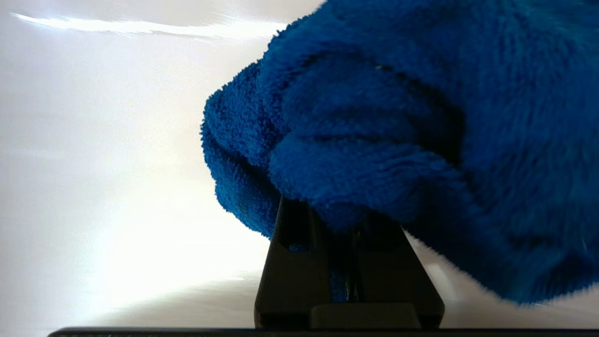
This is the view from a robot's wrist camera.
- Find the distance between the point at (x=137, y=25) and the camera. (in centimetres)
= 19.0
